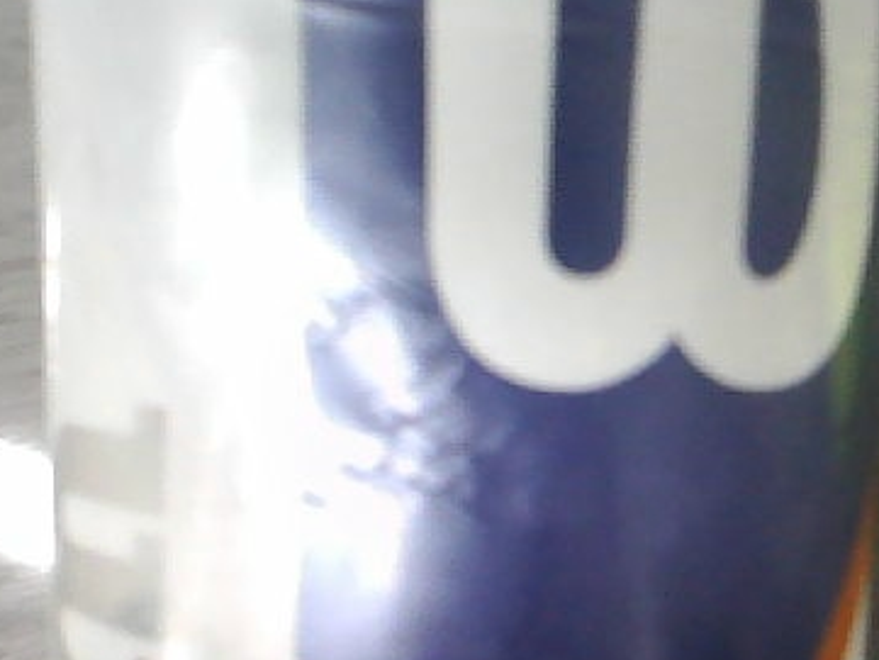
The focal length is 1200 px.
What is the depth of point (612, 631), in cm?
8.1
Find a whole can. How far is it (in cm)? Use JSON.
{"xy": [463, 186], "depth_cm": 7.5}
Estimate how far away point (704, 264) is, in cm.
8.0
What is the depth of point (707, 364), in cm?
8.1
